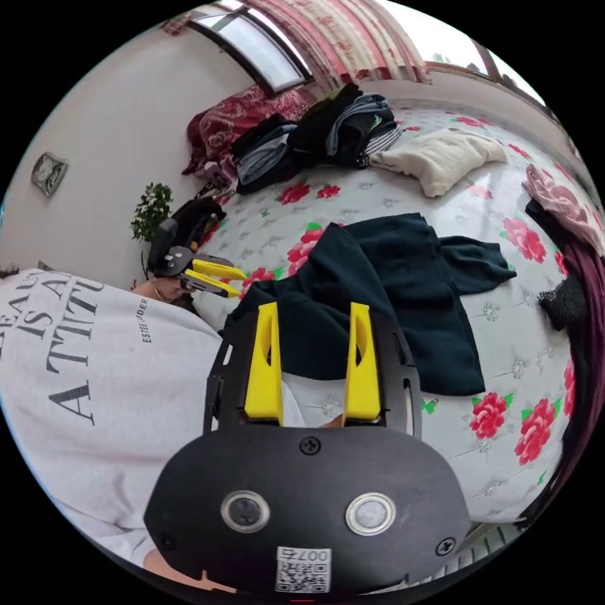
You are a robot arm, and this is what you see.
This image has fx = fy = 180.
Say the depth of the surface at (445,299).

From the viewpoint of this photo, the surface at (445,299) is 27.8 cm away.

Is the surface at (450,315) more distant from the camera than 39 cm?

No

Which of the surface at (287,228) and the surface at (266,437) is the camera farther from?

Of the surface at (287,228) and the surface at (266,437), the one with the larger depth is the surface at (287,228).

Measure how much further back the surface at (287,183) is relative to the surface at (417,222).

The surface at (287,183) sits deeper in the scene than the surface at (417,222), by 38.6 cm.

